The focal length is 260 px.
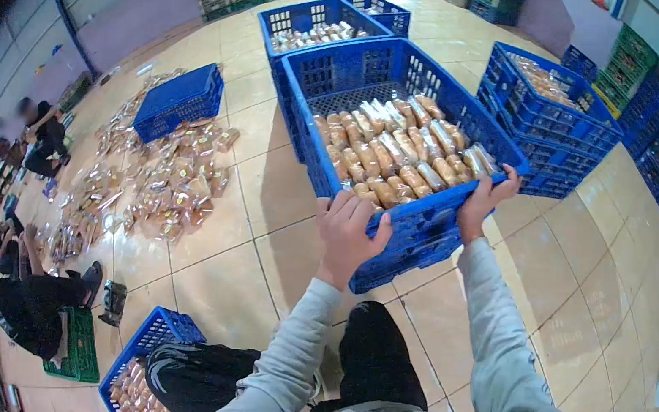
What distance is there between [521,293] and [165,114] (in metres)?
2.024

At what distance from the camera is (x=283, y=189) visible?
1.051 meters

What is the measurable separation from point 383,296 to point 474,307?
1.634 feet

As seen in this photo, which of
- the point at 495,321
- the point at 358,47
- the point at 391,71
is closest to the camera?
the point at 495,321

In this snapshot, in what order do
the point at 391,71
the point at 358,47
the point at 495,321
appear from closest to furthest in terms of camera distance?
1. the point at 495,321
2. the point at 358,47
3. the point at 391,71

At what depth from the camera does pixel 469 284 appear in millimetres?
377

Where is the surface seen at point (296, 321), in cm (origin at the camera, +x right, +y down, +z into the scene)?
(-5.2, 17.4, 36.3)

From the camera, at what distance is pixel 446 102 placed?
613 millimetres

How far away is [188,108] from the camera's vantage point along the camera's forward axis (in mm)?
1285

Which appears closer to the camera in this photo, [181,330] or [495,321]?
[495,321]

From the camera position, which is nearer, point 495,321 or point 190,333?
point 495,321

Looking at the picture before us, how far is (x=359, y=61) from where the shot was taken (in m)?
0.724

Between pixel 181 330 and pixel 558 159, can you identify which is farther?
pixel 558 159

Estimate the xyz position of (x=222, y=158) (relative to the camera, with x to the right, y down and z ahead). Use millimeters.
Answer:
(-529, -238, 1188)

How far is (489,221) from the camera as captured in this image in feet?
3.026

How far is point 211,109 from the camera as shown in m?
1.315

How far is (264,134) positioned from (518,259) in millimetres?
1289

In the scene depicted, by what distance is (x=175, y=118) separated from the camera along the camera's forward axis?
129.2cm

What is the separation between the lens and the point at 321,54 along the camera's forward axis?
0.660m

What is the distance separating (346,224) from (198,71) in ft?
5.182

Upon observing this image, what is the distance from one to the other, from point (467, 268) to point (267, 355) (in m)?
0.360

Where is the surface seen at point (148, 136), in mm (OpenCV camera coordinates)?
(-1141, -454, 1300)

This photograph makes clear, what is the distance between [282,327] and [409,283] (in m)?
0.574
